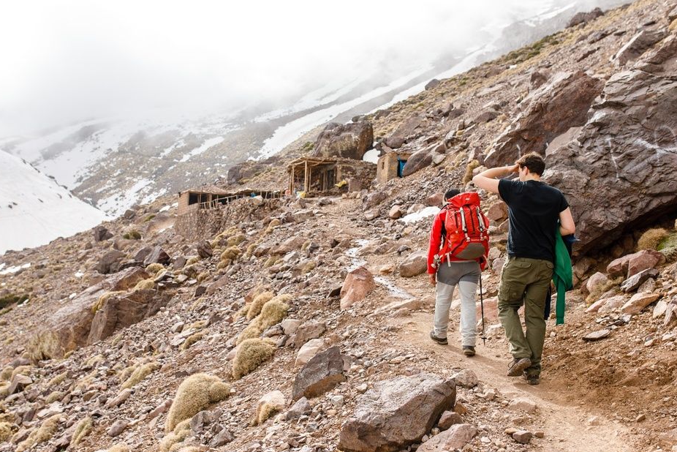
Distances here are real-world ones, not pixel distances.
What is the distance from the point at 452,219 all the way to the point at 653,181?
4089 mm

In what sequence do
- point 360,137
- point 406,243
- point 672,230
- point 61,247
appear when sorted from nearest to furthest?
point 672,230, point 406,243, point 360,137, point 61,247

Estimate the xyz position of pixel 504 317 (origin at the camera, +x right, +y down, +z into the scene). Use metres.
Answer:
(1.99, 1.10, 5.78)

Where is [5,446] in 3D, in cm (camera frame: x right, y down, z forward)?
(-858, 568, 1210)

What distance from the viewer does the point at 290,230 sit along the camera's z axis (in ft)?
65.0

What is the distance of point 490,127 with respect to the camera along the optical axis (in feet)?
79.9

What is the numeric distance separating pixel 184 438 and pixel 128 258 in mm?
26948

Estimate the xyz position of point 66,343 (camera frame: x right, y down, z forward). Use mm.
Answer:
(-10716, 4617, 18572)

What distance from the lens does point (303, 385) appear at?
6.49 metres

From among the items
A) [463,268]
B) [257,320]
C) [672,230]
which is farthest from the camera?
[257,320]

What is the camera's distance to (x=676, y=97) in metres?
8.79

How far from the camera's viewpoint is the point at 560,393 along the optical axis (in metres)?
5.23

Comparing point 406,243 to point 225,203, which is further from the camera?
point 225,203

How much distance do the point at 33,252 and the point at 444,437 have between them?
61.1 metres

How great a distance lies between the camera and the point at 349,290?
10.0 m

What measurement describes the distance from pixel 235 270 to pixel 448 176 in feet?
30.6

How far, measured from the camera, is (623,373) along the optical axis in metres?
5.13

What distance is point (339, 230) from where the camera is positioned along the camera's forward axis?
56.4ft

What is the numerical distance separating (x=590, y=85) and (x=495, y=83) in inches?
1182

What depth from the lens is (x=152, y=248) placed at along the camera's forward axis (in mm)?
29864

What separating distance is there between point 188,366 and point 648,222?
32.5 feet

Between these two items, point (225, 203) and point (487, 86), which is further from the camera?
point (487, 86)

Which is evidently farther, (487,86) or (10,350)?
(487,86)
